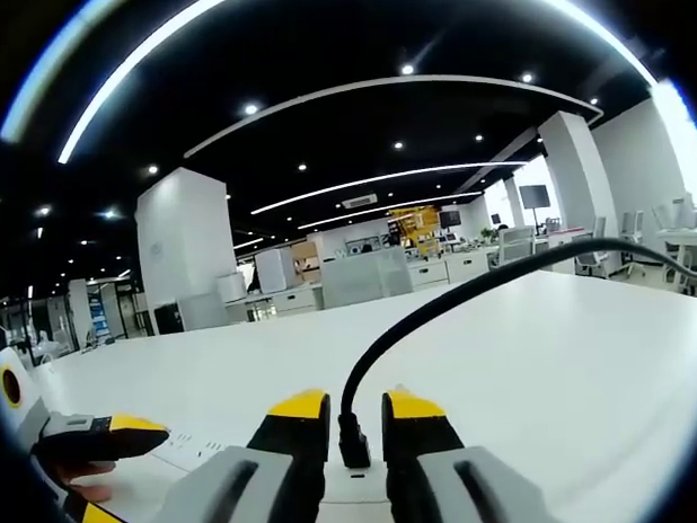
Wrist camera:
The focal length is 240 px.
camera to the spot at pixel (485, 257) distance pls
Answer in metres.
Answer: 1.905 metres
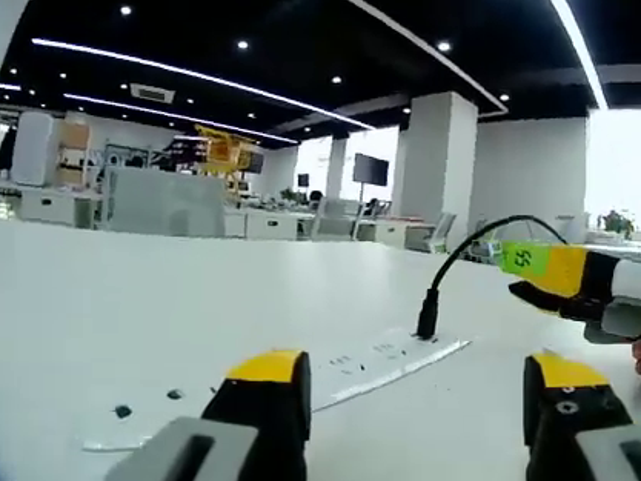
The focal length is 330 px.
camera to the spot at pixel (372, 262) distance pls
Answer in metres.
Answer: 0.678 metres
